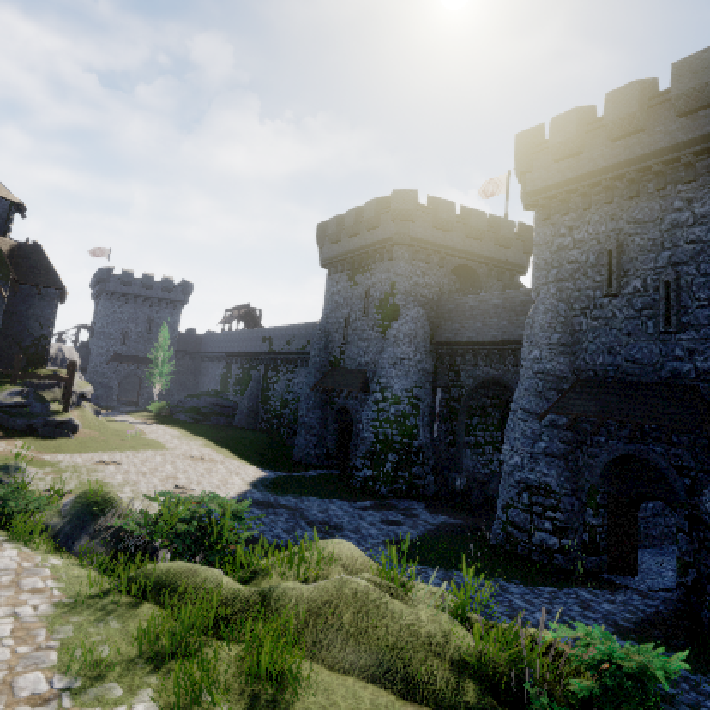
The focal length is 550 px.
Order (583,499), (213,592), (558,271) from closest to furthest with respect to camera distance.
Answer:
(213,592) → (583,499) → (558,271)

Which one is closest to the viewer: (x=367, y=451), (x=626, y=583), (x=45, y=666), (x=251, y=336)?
(x=45, y=666)

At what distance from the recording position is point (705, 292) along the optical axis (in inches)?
654

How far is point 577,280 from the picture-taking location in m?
20.8

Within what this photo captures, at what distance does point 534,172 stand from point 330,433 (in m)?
21.3

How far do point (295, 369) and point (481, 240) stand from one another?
22.9 meters

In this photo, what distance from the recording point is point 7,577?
337 inches

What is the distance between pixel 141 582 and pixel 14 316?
122 ft

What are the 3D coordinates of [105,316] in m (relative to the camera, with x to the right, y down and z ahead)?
(-31.68, -5.28, 70.83)

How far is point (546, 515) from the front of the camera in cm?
2034

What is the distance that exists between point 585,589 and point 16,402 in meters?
30.2

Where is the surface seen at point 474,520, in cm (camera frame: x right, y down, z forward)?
(559, 753, 2654)

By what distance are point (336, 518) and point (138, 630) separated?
57.0 ft

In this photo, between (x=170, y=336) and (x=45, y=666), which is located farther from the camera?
(x=170, y=336)

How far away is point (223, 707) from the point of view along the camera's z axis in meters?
5.94

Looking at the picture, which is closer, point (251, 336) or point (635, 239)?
point (635, 239)

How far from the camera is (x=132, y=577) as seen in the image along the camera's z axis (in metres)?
8.72

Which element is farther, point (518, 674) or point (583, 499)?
point (583, 499)

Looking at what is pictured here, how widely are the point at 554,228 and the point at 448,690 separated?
1927 centimetres

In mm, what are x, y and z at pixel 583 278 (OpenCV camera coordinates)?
(8790, -2985, 20546)

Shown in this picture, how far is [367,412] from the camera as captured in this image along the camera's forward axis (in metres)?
31.9

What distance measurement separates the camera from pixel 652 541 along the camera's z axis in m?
23.7

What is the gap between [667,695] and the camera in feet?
39.1
